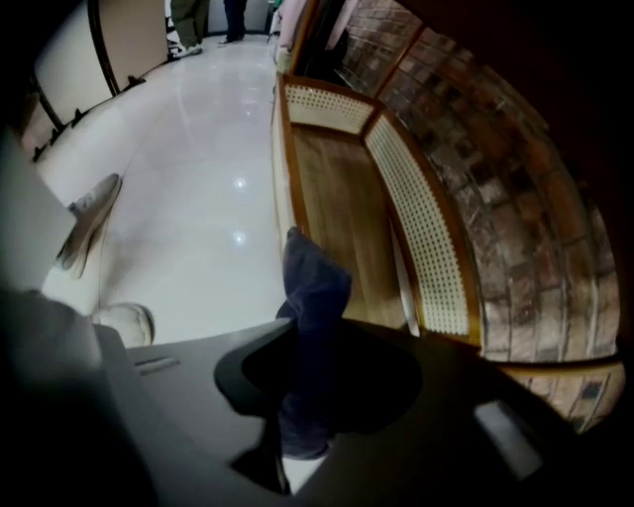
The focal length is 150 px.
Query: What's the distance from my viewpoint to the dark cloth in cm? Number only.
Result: 9.6
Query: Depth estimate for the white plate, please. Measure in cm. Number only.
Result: no white plate in this image
